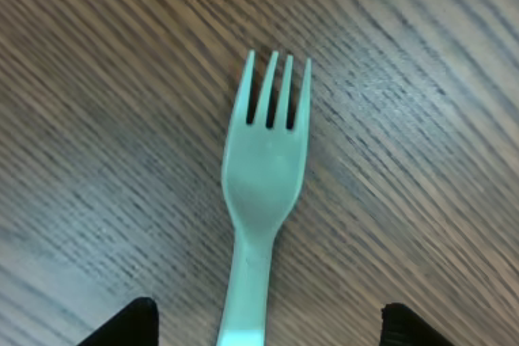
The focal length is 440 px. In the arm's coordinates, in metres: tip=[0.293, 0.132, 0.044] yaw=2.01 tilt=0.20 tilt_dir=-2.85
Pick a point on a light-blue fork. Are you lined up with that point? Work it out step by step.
Light-blue fork: at (266, 149)
Where the gripper would land: (265, 231)
Error right in the picture ≈ 0.000 m
Error up in the picture ≈ 0.025 m
Picture right, in the arm's axes = (cos(yaw), sin(yaw)) = (cos(2.01), sin(2.01)) = (-0.425, 0.905)
Picture up, in the arm's axes = (-sin(yaw), cos(yaw)) = (-0.905, -0.425)
Move = error right × picture right + error up × picture up = 0.000 × (-0.425, 0.905) + 0.025 × (-0.905, -0.425) = (-0.023, -0.011) m
Target = tip + move = (0.293, 0.132) + (-0.023, -0.011) = (0.270, 0.121) m
Distance to move = √((-0.023)² + (-0.011)²) = 0.025 m
Lined up (within 0.02 m)? 0.025 ≥ 0.02, so no
